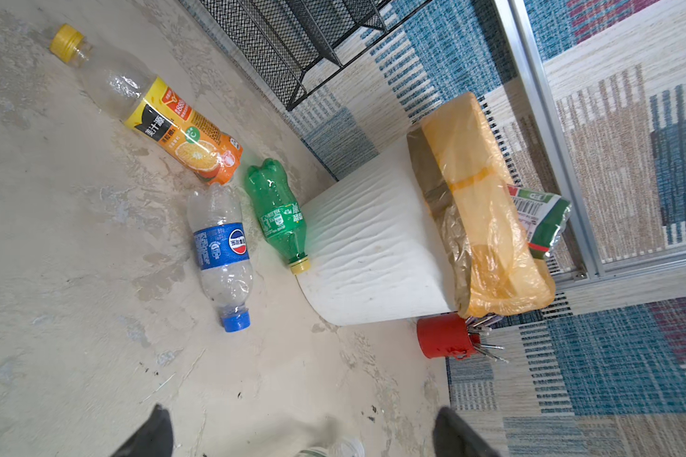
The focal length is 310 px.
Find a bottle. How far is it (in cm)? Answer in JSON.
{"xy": [128, 91], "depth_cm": 32.0}
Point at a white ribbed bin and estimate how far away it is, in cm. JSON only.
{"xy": [378, 275], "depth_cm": 41.2}
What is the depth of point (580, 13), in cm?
44.6
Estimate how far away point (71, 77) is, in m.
0.332
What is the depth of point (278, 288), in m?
0.462
